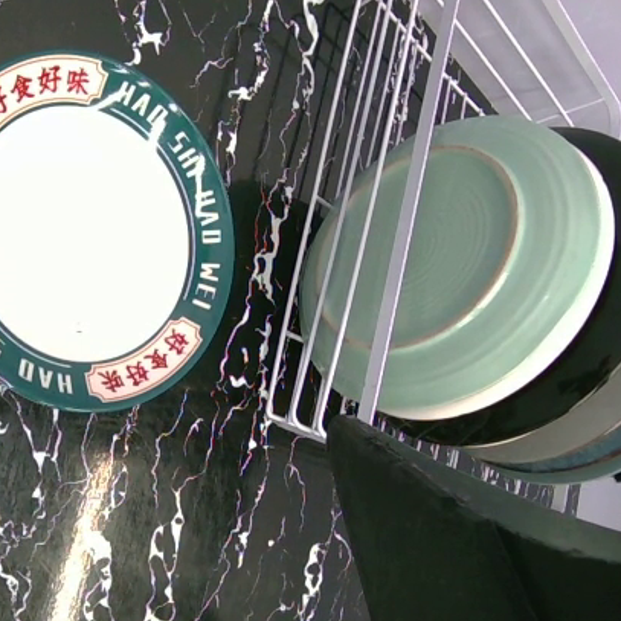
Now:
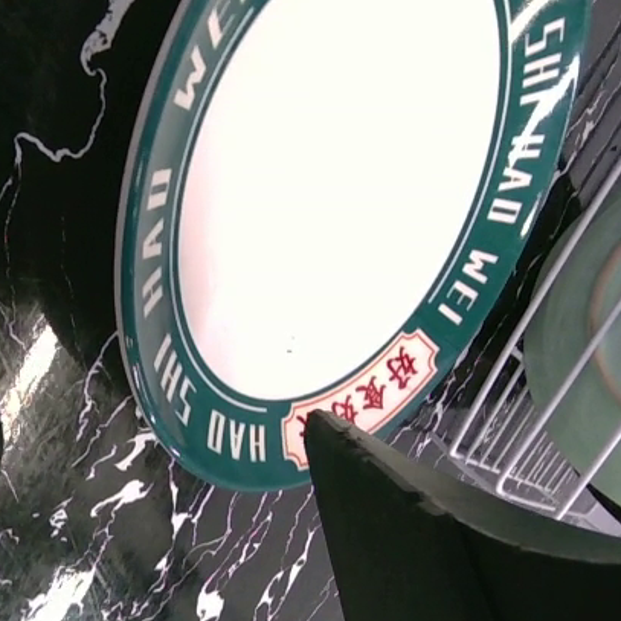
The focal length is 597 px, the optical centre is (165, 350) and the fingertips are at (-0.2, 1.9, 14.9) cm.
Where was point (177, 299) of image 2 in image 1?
out of view
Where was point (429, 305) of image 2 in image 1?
[185, 301]
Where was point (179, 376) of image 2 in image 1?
out of view
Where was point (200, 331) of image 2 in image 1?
out of view
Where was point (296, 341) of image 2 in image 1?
[82, 325]
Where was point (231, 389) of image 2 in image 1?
[36, 350]
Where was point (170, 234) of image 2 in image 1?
out of view
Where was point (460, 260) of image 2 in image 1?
[196, 270]
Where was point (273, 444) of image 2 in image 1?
[79, 386]
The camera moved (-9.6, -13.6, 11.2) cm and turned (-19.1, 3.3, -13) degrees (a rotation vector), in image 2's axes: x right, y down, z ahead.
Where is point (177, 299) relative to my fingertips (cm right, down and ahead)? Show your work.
Match in image 1: out of view, so can't triangulate
Estimated depth ~ 15.8 cm
Right of the camera = (x - centre x) * depth / focal length = (177 - 165) * 15.8 / 597 = 0.3 cm
Down from the camera = (y - centre y) * depth / focal length = (299 - 350) * 15.8 / 597 = -1.3 cm
From the fingertips = (right, down, depth) - fingertips = (0.3, -1.3, 15.8) - (-0.2, 1.9, 14.9) = (0.5, -3.2, 0.9) cm
Would closing now pinch that exact spot? no
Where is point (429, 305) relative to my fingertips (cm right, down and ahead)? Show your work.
Match in image 1: (185, 301)
Lens distortion: small
With the camera's turn undone = (185, 301) rotated by (19.1, -3.3, 13) degrees = (186, 91)
Disparity in x = 186 - 429 = -243 px
Pixels from centre = 186 - 165 = 21 px
Depth = (focal length * move right - pixels from centre * move ahead) / disparity = (597 * (-9.6) - 21 * 11.2) / (-243) = (-5731.2 - 235.2) / (-243) = -5966.4 / (-243) = 24.6 cm
Right of the camera = (x - centre x) * depth / focal length = (429 - 165) * 24.6 / 597 = 10.9 cm
Down from the camera = (y - centre y) * depth / focal length = (305 - 350) * 24.6 / 597 = -1.9 cm
From the fingertips = (right, down, depth) - fingertips = (10.9, -1.9, 24.6) - (-0.2, 1.9, 14.9) = (11.1, -3.8, 9.7) cm
Would closing now pinch that exact spot? no
